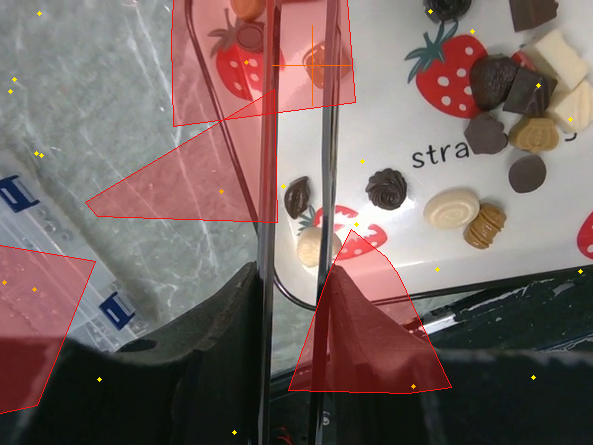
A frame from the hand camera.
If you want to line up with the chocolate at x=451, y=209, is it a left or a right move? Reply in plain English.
To center on the chocolate at x=451, y=209, the arm must translate right.
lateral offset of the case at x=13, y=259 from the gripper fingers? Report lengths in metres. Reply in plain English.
I need to move sideways to line up with the case at x=13, y=259, and the move is 0.229 m to the left.
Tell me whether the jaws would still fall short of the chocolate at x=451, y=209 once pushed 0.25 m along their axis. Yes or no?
no
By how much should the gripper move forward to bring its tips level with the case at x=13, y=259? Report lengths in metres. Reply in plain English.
Looking down the gripper's axis, the fingertips are behind the case at x=13, y=259 by 0.091 m.
